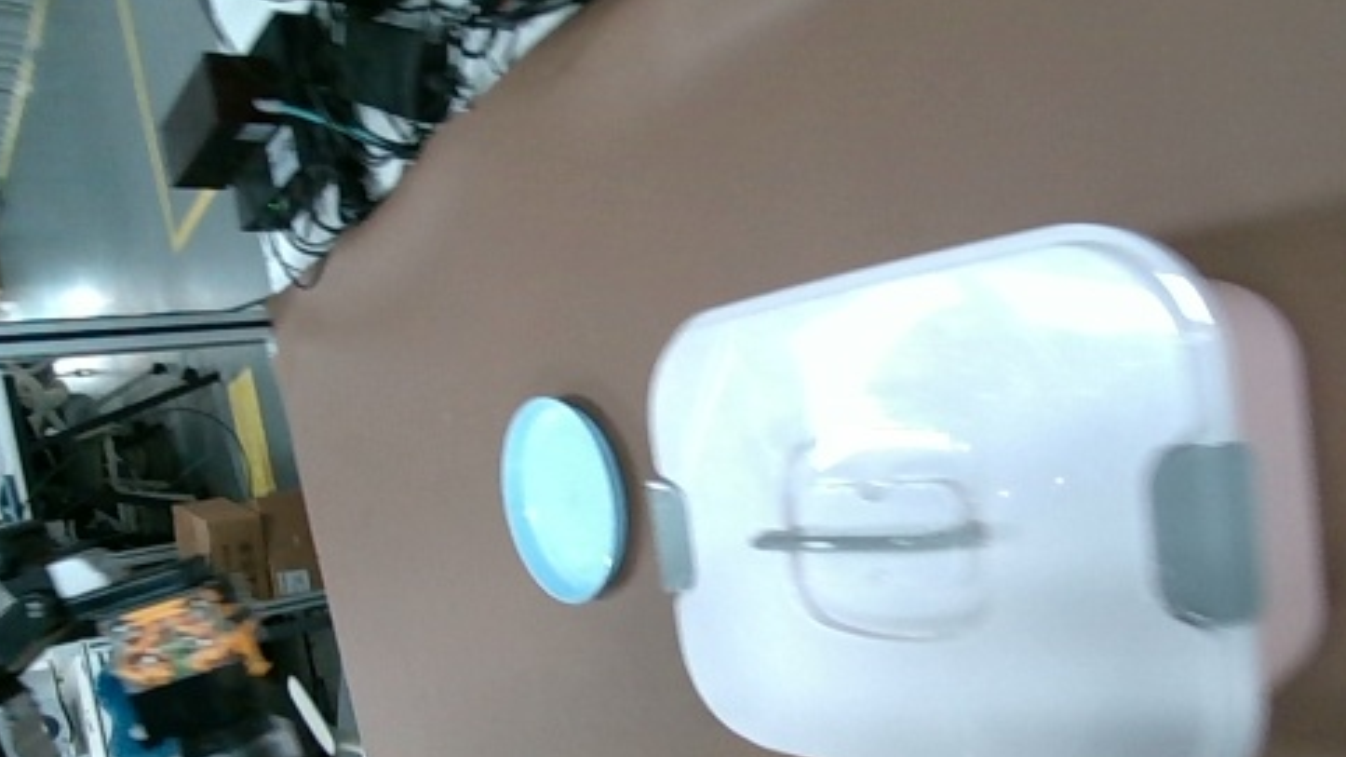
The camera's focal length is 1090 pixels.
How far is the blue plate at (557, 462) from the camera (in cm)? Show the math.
Real size ≈ 18.1 cm
Edge pixels: (551, 398), (577, 601)
Size in the image = √((577 − 551)² + (601 − 398)²) = 205 px
Distance from the camera = focal length × real size / size in the image = 1090 × 18.1 / 205 = 96.2 cm
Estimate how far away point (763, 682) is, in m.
0.57
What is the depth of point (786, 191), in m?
0.72
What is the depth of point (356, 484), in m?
1.36
